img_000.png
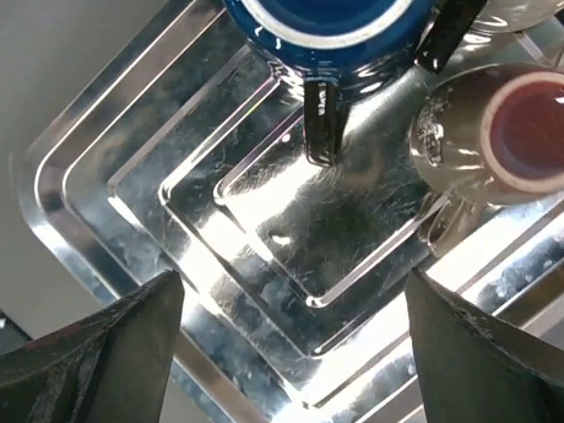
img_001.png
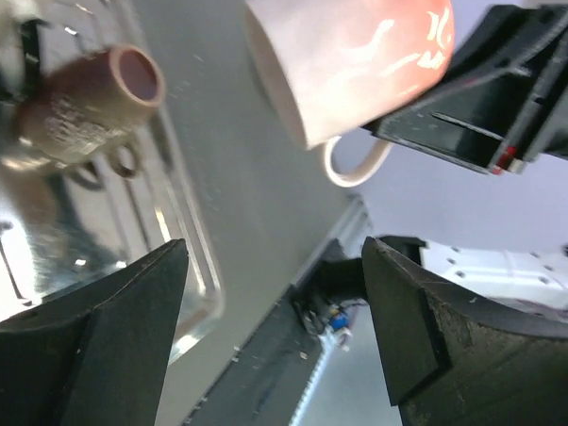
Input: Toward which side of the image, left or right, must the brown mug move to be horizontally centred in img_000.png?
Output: Left
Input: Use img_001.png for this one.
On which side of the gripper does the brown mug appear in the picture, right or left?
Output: Left
